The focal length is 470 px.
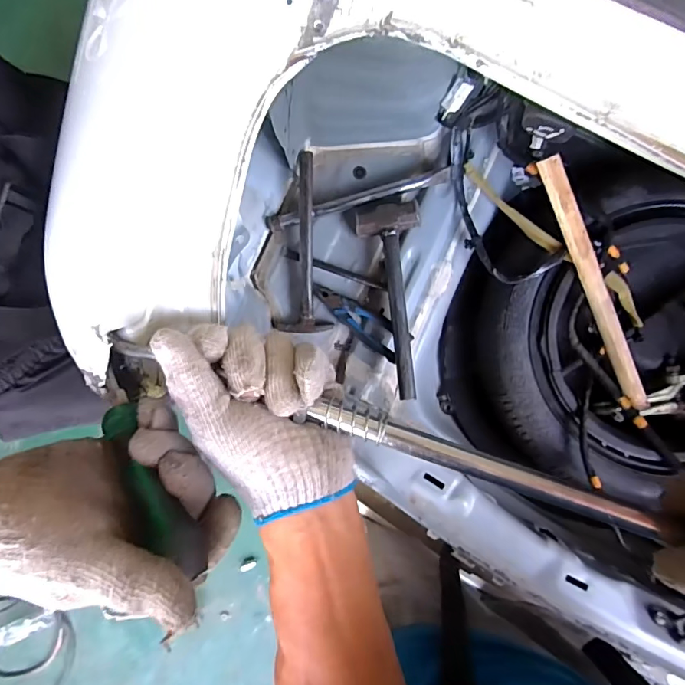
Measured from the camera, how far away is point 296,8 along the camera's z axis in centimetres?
27.4

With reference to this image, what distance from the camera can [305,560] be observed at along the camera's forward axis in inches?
10.97

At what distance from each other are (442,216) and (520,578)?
551mm

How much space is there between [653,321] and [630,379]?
11.5cm

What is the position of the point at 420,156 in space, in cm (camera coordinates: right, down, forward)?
(13.2, -31.6, 79.1)

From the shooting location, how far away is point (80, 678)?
4.596 feet

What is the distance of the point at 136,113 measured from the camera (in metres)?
0.31

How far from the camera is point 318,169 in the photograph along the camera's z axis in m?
0.81

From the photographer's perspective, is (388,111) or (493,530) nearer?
(493,530)

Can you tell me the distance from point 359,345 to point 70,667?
1.42 meters

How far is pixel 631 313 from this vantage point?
0.76 meters

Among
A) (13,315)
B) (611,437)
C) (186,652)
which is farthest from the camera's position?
(186,652)

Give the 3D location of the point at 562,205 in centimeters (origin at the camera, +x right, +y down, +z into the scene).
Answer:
(33.8, -21.0, 71.5)

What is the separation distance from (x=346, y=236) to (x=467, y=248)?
208 mm

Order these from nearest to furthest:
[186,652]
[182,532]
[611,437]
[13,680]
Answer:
[182,532]
[611,437]
[186,652]
[13,680]

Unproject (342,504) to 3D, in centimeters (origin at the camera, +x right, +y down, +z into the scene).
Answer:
(0.0, 10.1, 29.1)

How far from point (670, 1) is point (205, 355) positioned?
28.0cm

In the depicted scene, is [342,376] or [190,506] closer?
[190,506]

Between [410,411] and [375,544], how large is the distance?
0.22 m

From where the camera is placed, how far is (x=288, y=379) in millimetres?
270

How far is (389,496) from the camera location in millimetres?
570

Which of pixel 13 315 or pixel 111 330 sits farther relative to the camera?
pixel 13 315

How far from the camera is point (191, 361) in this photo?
0.887 feet
